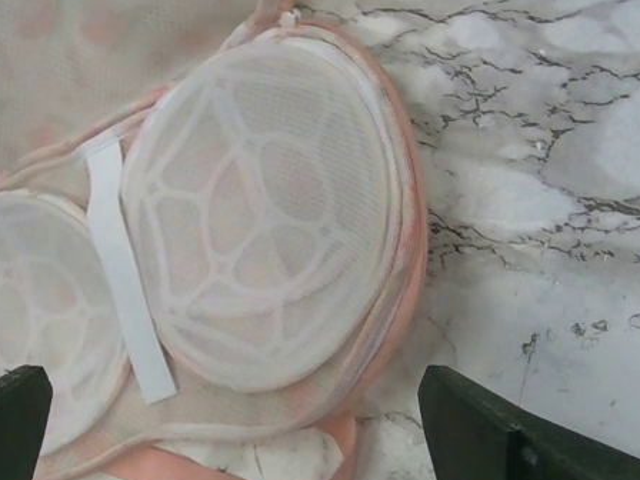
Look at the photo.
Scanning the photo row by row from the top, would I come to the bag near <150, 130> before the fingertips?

Yes.

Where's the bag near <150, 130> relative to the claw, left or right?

Left.

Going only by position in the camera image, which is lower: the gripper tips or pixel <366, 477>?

Pixel <366, 477>.

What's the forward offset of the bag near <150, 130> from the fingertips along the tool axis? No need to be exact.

173mm.

